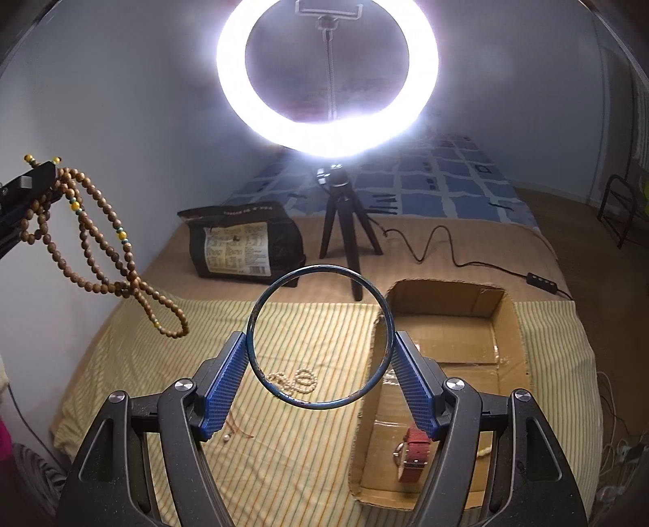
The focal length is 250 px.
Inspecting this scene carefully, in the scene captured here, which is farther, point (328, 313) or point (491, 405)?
point (328, 313)

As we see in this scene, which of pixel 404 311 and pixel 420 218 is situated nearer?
pixel 404 311

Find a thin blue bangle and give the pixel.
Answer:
(321, 337)

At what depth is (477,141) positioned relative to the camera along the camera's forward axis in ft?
3.766

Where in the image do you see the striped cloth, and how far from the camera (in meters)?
[308, 466], 0.209 meters

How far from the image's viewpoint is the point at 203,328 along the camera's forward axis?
0.385 meters

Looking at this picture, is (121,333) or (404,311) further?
(121,333)

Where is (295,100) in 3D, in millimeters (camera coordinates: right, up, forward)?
(-28, 202, 247)

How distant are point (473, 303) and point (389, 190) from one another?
1.544 feet

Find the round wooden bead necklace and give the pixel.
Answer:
(102, 247)

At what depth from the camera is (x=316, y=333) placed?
346 mm

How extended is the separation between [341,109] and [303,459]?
0.406m

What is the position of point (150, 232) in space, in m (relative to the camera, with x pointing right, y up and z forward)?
(-0.468, 0.104, 0.573)

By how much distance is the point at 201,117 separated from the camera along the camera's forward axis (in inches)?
26.15

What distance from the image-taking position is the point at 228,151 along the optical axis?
0.831 metres

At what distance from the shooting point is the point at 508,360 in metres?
0.220

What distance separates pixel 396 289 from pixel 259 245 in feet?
0.781

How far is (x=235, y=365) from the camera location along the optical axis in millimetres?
92

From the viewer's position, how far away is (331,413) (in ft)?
0.838

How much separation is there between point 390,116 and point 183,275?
0.515 meters
